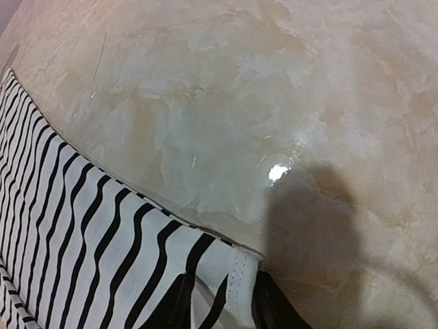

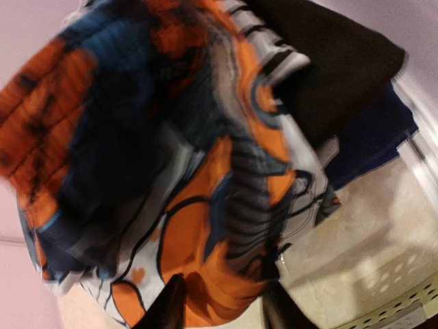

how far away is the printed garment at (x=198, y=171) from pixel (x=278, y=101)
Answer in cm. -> Somewhere around 3.9 cm.
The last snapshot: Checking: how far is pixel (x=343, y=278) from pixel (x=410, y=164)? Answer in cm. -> Roughly 12.3 cm in a straight line.
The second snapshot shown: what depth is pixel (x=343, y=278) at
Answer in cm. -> The depth is 18.2 cm.
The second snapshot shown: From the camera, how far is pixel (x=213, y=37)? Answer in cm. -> I'd estimate 7.7 cm.
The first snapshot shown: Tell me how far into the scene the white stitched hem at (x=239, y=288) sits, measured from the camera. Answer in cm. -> About 8.9 cm from the camera.
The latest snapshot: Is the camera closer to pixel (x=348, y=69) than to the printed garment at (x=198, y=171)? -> Yes
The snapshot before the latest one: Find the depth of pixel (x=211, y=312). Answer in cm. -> Somewhere near 9.6 cm.
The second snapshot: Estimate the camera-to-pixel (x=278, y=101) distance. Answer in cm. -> Depth: 7.1 cm.
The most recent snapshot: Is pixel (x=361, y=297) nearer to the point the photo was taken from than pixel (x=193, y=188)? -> No
